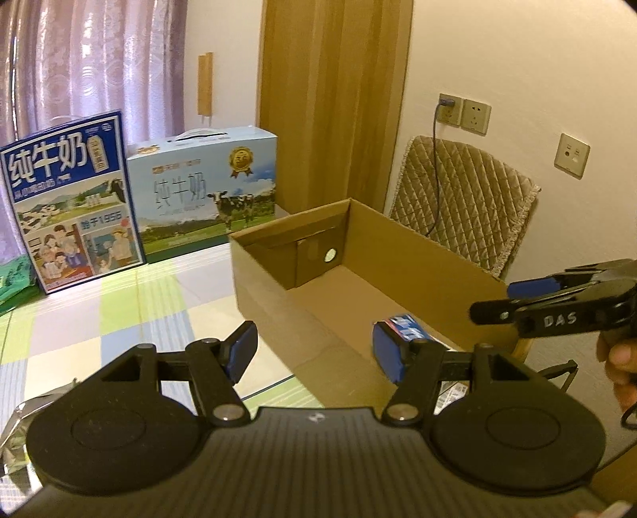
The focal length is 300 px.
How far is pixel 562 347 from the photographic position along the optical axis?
0.646 m

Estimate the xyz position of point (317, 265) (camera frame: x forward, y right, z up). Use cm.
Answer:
(50.5, 0.0, -1.7)

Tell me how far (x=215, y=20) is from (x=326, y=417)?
3.108ft

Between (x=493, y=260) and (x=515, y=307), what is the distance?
62.0 centimetres

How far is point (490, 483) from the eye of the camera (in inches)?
1.43

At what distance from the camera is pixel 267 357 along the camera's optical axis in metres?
0.365

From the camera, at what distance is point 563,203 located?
559 mm

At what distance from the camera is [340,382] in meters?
0.275

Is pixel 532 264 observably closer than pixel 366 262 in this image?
No

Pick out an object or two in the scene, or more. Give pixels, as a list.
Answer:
- floss box (406, 325)

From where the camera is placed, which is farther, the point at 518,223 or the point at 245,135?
the point at 518,223

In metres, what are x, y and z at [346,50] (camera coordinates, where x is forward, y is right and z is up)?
(0.672, 0.078, 0.561)

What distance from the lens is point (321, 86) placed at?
2.229ft

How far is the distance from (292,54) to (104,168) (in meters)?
0.489

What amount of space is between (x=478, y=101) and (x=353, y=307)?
663 millimetres

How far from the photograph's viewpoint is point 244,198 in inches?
21.97

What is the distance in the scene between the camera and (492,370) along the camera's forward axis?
8.4 cm

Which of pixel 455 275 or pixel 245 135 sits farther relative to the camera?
pixel 245 135
